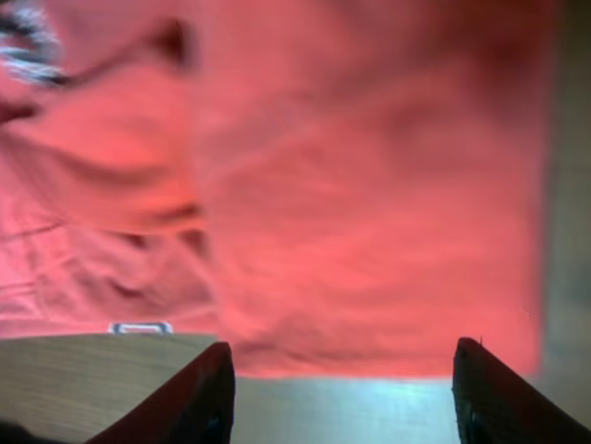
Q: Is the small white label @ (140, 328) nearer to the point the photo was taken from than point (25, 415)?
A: Yep
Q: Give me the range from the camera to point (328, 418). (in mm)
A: About 255 millimetres.
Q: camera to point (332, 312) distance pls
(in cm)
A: About 19.6 centimetres.
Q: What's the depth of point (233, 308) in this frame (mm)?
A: The depth is 210 millimetres.
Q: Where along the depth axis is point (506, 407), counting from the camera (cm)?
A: The depth is 6.3 centimetres.
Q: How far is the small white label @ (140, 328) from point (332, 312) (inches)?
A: Around 5.1 inches, point to point.
